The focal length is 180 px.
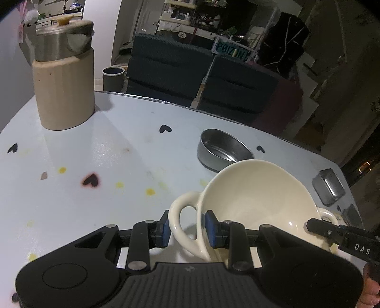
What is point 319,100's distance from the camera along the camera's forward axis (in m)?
1.83

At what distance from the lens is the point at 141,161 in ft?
1.03

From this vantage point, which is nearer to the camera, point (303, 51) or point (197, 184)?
point (197, 184)

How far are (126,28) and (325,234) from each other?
220.4 centimetres

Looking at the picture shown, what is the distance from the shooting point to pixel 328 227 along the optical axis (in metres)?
0.15

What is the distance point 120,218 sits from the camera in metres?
0.24

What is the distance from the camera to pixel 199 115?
0.46 m

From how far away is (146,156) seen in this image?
322 millimetres

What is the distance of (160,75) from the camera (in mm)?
723

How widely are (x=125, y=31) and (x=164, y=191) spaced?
2.00 metres

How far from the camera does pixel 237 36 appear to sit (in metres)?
1.39

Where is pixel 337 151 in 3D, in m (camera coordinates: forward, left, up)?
(2.044, -2.273, 0.349)

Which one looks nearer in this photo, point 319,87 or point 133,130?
point 133,130

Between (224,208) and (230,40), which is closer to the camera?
(224,208)

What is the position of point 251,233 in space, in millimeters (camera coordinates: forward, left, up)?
(93, -34, -34)

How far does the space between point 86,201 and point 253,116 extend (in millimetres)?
957

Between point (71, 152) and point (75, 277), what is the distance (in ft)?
0.99
